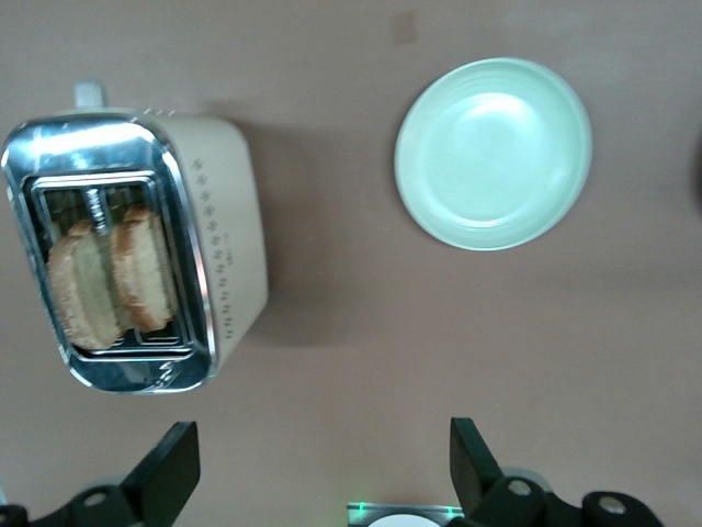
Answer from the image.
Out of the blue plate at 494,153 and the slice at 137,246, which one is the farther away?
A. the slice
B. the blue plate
B.
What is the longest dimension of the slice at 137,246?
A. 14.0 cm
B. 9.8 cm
B.
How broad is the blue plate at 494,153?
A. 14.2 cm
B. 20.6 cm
B.
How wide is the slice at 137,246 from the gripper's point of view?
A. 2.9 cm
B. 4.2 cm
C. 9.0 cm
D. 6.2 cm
B.
